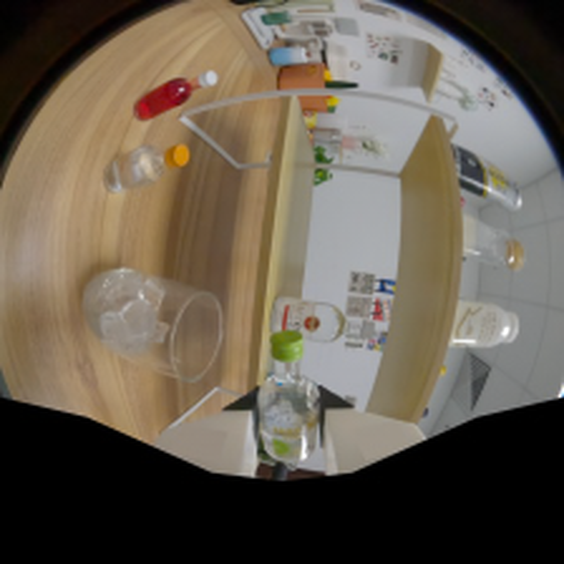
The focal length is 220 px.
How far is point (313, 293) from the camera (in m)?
2.020
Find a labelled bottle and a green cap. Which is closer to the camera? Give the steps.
Labelled bottle: at (313, 321), depth ≈ 19.3 cm
Green cap: at (285, 346), depth ≈ 9.9 cm
Compare the depths: 9.9 < 19.3
Closer: green cap
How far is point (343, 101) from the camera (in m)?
0.869
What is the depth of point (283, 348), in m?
0.099
